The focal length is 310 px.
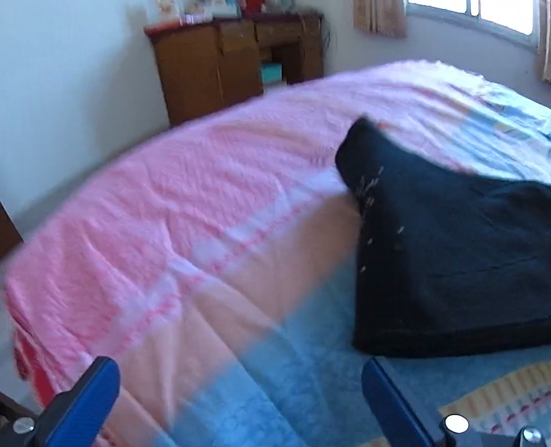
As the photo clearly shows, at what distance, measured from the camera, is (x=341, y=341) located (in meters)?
0.131

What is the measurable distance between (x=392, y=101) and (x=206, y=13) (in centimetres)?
159.6

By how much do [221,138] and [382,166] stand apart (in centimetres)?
18.9

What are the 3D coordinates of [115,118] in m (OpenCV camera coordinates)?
(-0.946, -0.685, 1.650)

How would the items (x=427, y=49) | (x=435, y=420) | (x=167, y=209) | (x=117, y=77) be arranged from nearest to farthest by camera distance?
(x=435, y=420)
(x=167, y=209)
(x=117, y=77)
(x=427, y=49)

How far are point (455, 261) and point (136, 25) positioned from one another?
6.781 feet

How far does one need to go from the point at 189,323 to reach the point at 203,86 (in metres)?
1.730

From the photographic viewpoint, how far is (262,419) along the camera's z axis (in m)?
0.101

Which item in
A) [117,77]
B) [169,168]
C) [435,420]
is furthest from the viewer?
[117,77]

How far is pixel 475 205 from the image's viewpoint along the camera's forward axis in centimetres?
18.5

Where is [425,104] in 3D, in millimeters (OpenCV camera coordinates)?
(237, -195, 427)

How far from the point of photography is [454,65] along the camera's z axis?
1680 mm

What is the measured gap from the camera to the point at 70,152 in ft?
4.881

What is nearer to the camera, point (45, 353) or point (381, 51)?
point (45, 353)

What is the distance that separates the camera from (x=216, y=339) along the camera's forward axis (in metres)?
0.131

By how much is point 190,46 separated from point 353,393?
5.933 ft

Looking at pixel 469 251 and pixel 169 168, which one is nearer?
pixel 469 251

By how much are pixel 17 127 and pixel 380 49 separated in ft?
7.710

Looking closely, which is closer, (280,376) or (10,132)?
(280,376)

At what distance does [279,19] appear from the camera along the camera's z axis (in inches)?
67.05

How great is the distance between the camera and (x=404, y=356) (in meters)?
0.121

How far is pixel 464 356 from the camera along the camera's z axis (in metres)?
0.122

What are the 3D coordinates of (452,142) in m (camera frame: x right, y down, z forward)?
(0.225, -0.111, 0.341)
